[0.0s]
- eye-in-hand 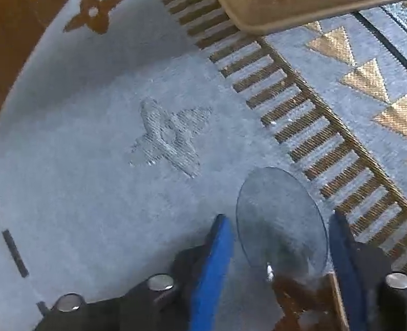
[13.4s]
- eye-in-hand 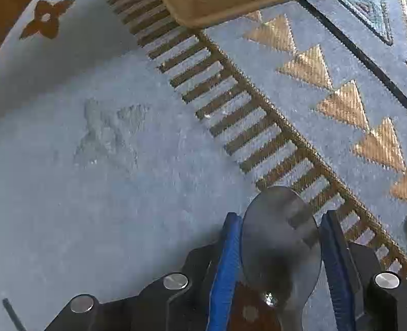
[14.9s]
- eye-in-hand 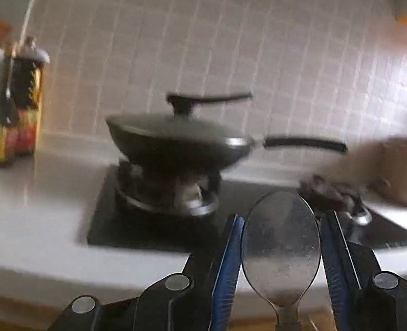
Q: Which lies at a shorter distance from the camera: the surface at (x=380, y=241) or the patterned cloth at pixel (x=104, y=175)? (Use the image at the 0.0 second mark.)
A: The surface at (x=380, y=241)
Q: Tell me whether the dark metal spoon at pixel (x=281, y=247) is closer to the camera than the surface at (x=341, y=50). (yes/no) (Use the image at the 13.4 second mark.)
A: Yes
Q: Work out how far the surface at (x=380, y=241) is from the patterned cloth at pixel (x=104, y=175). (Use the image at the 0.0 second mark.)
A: 131 millimetres
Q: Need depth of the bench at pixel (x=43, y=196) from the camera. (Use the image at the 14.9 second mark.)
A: 553 millimetres
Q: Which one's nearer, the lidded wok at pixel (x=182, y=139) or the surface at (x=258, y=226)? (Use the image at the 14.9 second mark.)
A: The surface at (x=258, y=226)
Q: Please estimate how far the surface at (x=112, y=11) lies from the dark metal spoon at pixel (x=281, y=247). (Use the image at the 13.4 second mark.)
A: 159 millimetres
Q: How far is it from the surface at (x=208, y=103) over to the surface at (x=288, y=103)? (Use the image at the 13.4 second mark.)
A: 38 millimetres
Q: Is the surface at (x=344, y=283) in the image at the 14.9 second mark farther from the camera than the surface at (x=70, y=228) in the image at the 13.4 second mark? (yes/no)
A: No
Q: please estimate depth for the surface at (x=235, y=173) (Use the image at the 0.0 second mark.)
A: 140 millimetres
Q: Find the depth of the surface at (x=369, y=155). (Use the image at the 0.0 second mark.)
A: 134 millimetres
